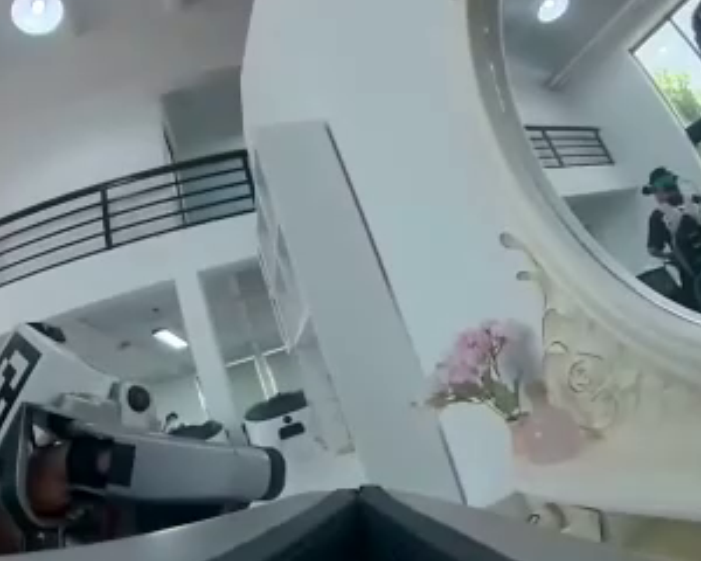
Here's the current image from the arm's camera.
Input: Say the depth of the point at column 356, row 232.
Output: 106.9 cm
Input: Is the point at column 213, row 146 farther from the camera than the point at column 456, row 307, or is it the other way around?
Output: The point at column 213, row 146
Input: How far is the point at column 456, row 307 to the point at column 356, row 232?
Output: 44.0 cm
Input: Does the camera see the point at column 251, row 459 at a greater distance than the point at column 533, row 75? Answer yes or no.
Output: No
